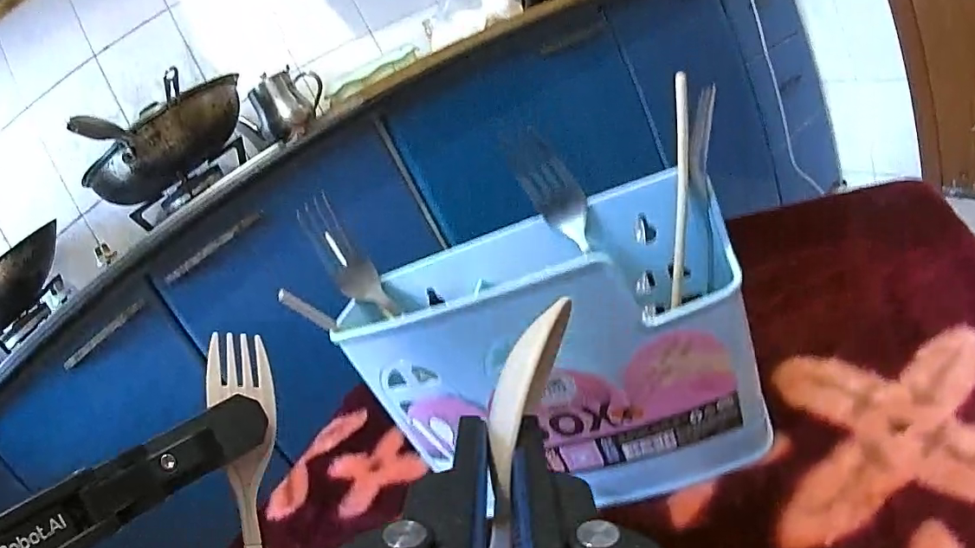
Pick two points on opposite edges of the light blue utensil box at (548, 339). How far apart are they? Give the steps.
Actual size ≈ 15.5 cm
Edge pixels: (508, 227), (607, 505)
Apparent size = √((607 − 508)² + (505 − 227)²) = 295 px
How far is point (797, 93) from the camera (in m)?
1.175
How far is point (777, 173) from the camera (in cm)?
117.9
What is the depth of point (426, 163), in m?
0.741
